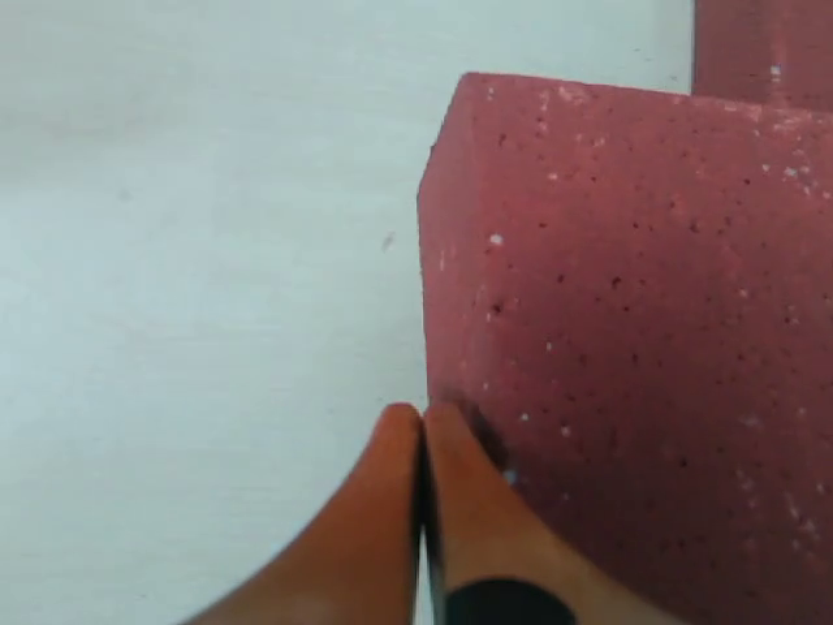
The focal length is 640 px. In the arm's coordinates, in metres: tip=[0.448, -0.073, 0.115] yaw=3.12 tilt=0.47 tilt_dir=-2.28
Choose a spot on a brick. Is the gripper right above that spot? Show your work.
Brick: at (762, 51)
Where the gripper would land: (316, 367)
Gap right in the image ≈ 0.159 m
Gap up in the image ≈ 0.118 m
Image right, in the arm's axes = (cos(yaw), sin(yaw)) = (cos(3.12), sin(3.12)) = (-1.000, 0.022)
Image up, in the arm's axes = (-sin(yaw), cos(yaw)) = (-0.022, -1.000)
Move = gap right × image right + gap up × image up = 0.159 × (-1.000, 0.022) + 0.118 × (-0.022, -1.000) = (-0.162, -0.115) m
New position = tip + move = (0.448, -0.073) + (-0.162, -0.115) = (0.286, -0.188) m
Length of the move = √((-0.162)² + (-0.115)²) = 0.199 m
Lined up (within 0.02 m)? 0.199 ≥ 0.02, so no
